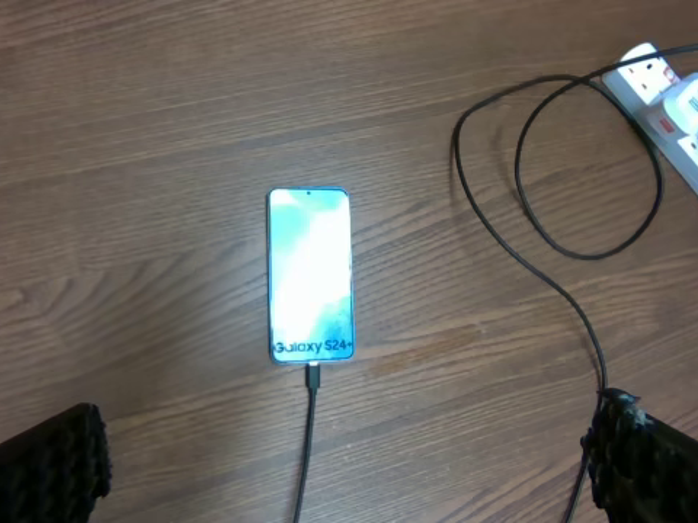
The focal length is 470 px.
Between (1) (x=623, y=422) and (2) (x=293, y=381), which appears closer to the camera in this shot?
(1) (x=623, y=422)

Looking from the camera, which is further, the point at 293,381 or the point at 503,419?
the point at 503,419

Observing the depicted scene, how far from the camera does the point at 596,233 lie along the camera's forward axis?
515 mm

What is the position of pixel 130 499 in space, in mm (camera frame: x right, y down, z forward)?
(-181, 196, 380)

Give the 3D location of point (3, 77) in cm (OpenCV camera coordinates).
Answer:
(-29.9, -15.9, 39.6)

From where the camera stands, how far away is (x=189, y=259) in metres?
0.41

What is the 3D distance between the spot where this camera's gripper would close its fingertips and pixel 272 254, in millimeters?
337

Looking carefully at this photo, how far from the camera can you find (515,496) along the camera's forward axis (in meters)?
0.46

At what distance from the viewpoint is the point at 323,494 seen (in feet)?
1.37

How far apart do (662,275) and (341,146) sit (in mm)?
382

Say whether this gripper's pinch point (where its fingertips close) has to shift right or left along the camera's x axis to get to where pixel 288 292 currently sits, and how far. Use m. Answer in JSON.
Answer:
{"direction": "left", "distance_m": 0.050}

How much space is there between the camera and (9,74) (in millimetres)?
397

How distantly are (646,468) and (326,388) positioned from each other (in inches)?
14.36

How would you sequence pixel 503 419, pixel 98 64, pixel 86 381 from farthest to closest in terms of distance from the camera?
pixel 503 419
pixel 98 64
pixel 86 381

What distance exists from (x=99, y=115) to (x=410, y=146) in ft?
0.95

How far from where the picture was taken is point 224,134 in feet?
1.43

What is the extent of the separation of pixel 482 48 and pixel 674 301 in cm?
34.8

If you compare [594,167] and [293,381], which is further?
[594,167]

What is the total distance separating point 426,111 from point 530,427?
1.096ft

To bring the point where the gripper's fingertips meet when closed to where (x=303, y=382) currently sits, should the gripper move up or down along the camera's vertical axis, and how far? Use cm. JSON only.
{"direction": "down", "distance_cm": 7.5}

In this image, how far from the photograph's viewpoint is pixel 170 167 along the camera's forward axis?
1.377 ft

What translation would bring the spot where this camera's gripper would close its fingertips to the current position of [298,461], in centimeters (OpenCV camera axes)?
(-4.1, 14.3, 32.0)

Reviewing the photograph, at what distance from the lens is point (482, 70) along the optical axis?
1.661ft

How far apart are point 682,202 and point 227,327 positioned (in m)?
0.52

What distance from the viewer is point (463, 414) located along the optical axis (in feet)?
1.50

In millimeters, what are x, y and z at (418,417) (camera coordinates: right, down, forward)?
(64, 147, 446)

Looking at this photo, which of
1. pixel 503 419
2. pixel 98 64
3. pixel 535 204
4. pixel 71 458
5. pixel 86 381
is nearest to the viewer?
pixel 71 458
